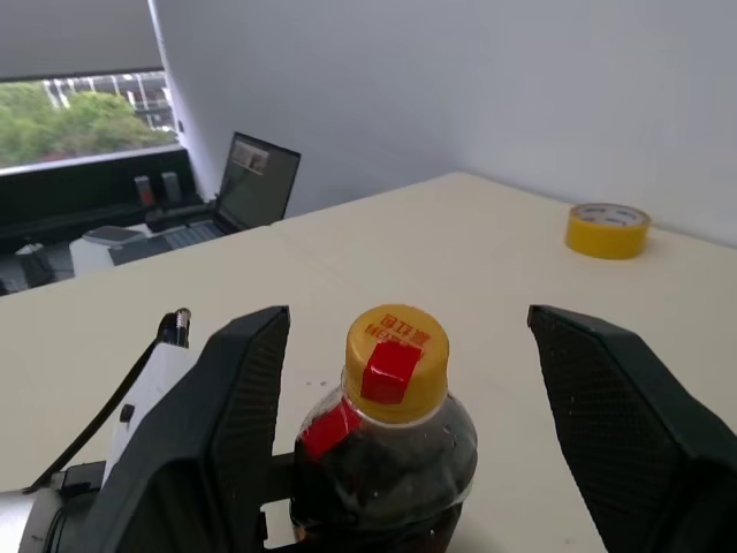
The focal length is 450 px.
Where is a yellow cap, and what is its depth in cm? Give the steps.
Position in the image: (397, 348)
Edge pixels: (393, 423), (400, 305)
Span in pixels = √((400 − 393)² + (423 − 305)²) = 118 px
Physical span ≈ 3.1 cm
Distance = focal length × physical span ÷ span in pixels = 450 × 3.1 ÷ 118 = 11.8 cm
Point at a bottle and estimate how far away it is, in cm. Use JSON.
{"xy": [385, 449], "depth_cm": 12.3}
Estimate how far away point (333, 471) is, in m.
0.13
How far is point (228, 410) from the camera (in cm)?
6.3
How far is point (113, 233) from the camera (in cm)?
90.8
